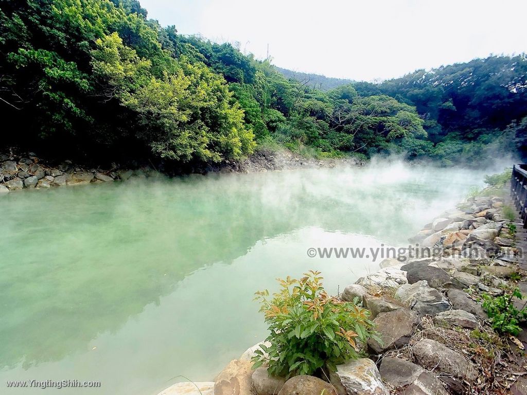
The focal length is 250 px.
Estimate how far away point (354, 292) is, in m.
2.32
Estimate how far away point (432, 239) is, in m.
4.25
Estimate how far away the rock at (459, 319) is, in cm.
172.3
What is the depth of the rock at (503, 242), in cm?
283.6
